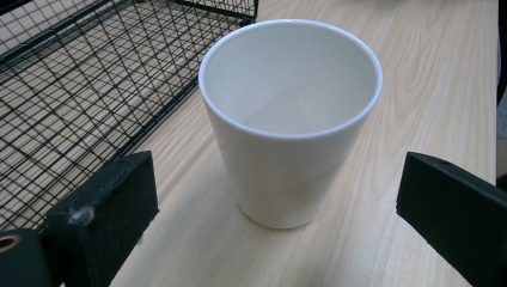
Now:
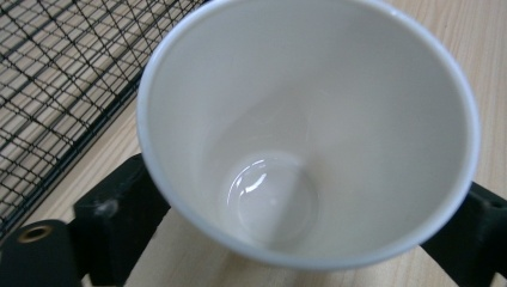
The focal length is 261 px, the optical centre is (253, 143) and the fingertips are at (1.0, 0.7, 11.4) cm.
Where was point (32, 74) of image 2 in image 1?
[104, 92]
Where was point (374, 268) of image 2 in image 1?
[361, 235]
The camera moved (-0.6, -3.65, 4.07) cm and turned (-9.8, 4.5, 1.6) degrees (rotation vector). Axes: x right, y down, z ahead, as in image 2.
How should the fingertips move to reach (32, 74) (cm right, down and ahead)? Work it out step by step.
Match in image 1: (104, 92)
Lens distortion: small
Without the rotation = (104, 92) rotated by (9.8, -4.5, -1.6) degrees = (65, 45)
Shift in x = 65 − 32 = 33 px
Pixels from centre = 65 − 253 = -188 px
Depth = (focal length × move right − pixels from centre × move ahead) / shift = (261 × (-0.6) − (-188) × 4.07) / 33 = (-156.6 − (-765.16)) / 33 = 608.56 / 33 = 18.4 cm
Right of the camera ≈ -15.8 cm
Down from the camera ≈ -4.9 cm
Offset = (right, down, depth) − fingertips = (-15.8, -4.9, 18.4) − (1.0, 0.7, 11.4) = (-16.8, -5.6, 7.0) cm
Would the fingertips close on that exact spot? no
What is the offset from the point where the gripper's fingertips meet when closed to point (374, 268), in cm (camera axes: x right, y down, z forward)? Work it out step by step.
Match in image 1: (361, 235)
Lens distortion: small
Without the rotation = (361, 235) rotated by (9.8, -4.5, -1.6) degrees = (335, 183)
Shift in y = 183 − 268 = -85 px
Pixels from centre = 183 − 143 = 40 px
Depth = (focal length × move down − pixels from centre × move ahead) / shift = (261 × (-3.65) − 40 × 4.07) / (-85) = (-952.65 − 162.8) / (-85) = -1115.45 / (-85) = 13.1 cm
Right of the camera = (x − centre x) × depth / focal length = (374 − 253) × 13.1 / 261 = 6.1 cm
Down from the camera = (y − centre y) × depth / focal length = (268 − 143) × 13.1 / 261 = 6.3 cm
Offset = (right, down, depth) − fingertips = (6.1, 6.3, 13.1) − (1.0, 0.7, 11.4) = (5.1, 5.6, 1.7) cm
Would the fingertips close on that exact spot? no
